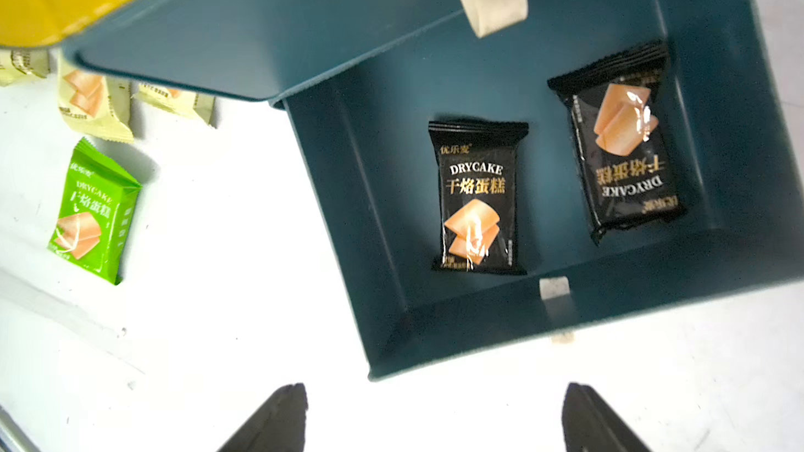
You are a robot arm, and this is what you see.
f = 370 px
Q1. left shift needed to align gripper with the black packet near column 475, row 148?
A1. no

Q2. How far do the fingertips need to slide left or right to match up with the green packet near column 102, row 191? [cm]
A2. About 22.4 cm to the left, I think.

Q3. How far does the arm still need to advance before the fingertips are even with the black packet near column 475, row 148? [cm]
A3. Close to 13.5 cm.

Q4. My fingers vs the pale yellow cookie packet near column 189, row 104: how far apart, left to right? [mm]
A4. 155 mm to the left to line up with the pale yellow cookie packet near column 189, row 104.

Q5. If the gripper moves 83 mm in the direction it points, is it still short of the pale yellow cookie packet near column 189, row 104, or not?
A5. yes

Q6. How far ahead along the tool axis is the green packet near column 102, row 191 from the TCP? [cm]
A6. 15.5 cm in the pointing direction.

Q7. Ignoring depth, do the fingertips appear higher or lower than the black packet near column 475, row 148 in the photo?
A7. In the photo, the fingertips appear lower than the black packet near column 475, row 148.

